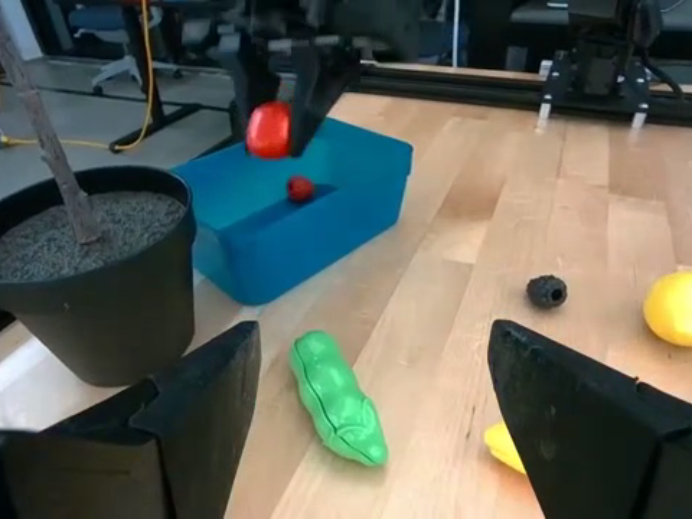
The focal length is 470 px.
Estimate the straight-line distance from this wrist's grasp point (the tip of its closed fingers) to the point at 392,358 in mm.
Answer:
186

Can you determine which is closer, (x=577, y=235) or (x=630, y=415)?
(x=630, y=415)

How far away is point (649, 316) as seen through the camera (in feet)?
0.953

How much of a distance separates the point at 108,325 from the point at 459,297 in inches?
8.90

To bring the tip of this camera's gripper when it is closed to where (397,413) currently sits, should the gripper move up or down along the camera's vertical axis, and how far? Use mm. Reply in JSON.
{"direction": "down", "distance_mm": 65}

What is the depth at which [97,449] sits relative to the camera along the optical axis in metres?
0.047

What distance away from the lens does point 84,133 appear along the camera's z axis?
285.1 cm

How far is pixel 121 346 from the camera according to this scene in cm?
25.4

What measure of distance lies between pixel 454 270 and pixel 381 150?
0.121 m

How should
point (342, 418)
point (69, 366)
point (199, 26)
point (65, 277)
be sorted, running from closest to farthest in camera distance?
point (65, 277) < point (342, 418) < point (69, 366) < point (199, 26)

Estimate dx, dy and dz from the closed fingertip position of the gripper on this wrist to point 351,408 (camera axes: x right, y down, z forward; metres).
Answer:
(-0.004, 0.053, 0.119)

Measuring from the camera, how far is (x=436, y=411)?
258 mm

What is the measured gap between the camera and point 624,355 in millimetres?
289

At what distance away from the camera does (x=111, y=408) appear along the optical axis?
6.4 centimetres

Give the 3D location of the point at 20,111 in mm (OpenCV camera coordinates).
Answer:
(-2343, -1065, 3263)

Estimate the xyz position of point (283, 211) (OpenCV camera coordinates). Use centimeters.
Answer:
(-5.9, -4.5, 43.9)

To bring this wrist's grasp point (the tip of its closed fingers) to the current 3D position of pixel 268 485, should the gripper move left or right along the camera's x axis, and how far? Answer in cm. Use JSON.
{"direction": "left", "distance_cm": 4.4}

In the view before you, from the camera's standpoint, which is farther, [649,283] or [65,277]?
[649,283]

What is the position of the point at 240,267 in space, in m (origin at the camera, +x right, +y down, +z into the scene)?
(-0.070, 0.005, 0.304)

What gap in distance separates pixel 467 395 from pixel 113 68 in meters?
4.092

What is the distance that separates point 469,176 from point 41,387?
1.343ft

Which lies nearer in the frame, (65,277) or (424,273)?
(65,277)

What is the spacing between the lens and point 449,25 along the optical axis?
36.12 inches

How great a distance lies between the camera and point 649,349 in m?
0.291

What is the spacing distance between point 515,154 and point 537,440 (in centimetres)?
48.6

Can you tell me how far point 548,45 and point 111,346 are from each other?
92.9cm

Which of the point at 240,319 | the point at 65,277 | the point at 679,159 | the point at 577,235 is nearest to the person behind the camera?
the point at 65,277
